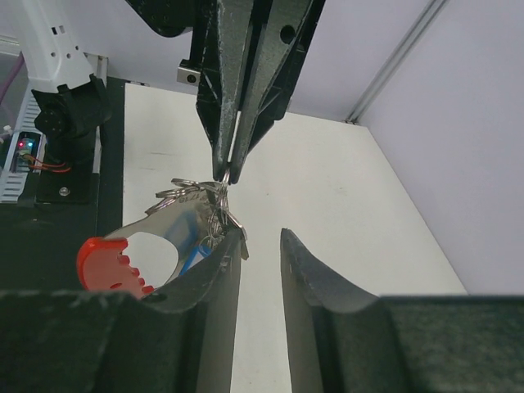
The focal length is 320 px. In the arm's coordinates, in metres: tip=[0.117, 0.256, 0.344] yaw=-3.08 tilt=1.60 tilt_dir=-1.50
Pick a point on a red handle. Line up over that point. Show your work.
Red handle: pixel (104, 269)
Going straight down, the gripper lands at: (158, 382)
Error right in the image ≈ -0.066 m
Error up in the image ≈ 0.000 m
Image right, in the arm's axes = (cos(yaw), sin(yaw)) = (cos(-3.08), sin(-3.08)) = (-0.998, -0.062)
Image up, in the arm's axes = (-sin(yaw), cos(yaw)) = (0.062, -0.998)
Move = error right * image right + error up * image up = -0.066 * (-0.998, -0.062) + 0.000 * (0.062, -0.998) = (0.066, 0.004) m
Target = tip + move = (0.117, 0.256) + (0.066, 0.004) = (0.183, 0.260) m
Distance to move = sqrt(0.066^2 + 0.004^2) = 0.066 m
Already lined up (within 0.02 m)? 0.066 >= 0.02, so no
